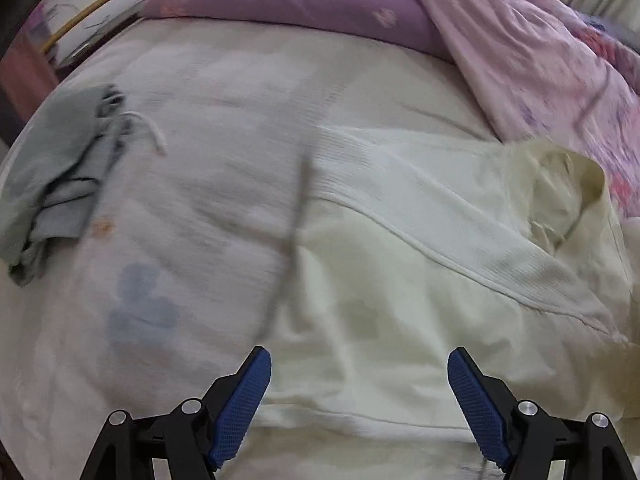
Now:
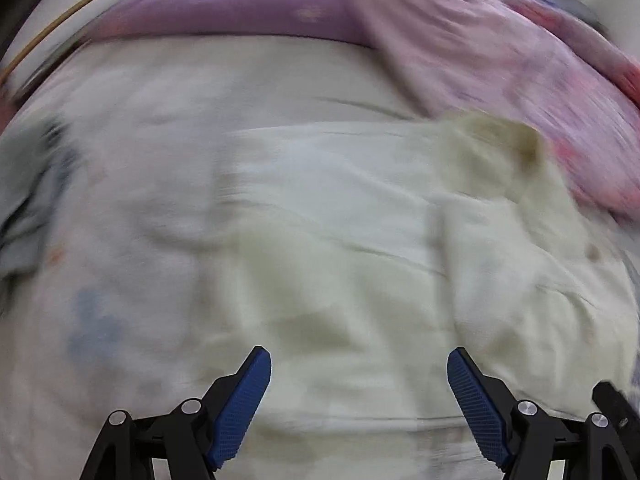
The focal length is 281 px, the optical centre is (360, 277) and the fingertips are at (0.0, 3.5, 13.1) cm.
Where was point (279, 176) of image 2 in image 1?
[366, 179]
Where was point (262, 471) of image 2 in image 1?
[310, 474]
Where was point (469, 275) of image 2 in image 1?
[532, 297]
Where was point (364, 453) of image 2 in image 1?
[420, 460]
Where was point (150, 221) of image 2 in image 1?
[216, 205]
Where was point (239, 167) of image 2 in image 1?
[324, 164]
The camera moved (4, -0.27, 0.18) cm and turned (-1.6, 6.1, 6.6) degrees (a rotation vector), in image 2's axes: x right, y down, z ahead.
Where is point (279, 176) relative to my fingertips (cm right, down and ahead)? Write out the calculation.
Match in image 1: (366, 179)
Lens distortion: too large to triangulate
Depth by eye ≈ 24.9 cm
Right of the camera ≈ -7.7 cm
Down from the camera ≈ -9.7 cm
Offset = (right, down, depth) − fingertips = (-7.7, -9.7, 24.9) − (0.0, 3.5, 13.1) = (-7.7, -13.2, 11.8) cm
Would closing now pinch that exact spot? no
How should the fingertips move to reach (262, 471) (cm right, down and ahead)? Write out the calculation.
Match in image 1: (310, 474)
Lens distortion: too large to triangulate
Depth by eye ≈ 17.3 cm
Right of the camera ≈ -7.7 cm
Down from the camera ≈ 15.4 cm
Offset = (right, down, depth) − fingertips = (-7.7, 15.4, 17.3) − (0.0, 3.5, 13.1) = (-7.7, 11.9, 4.2) cm
Would closing now pinch that exact spot? no
